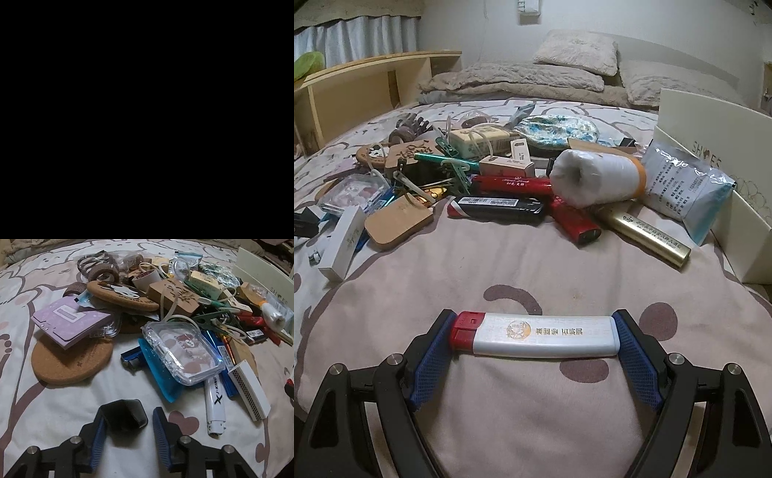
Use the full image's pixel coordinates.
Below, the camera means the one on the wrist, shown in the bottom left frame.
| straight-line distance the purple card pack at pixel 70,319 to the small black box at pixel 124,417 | 11.5 centimetres. |
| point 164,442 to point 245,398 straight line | 10.7 centimetres. |
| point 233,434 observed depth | 11.4 centimetres. |
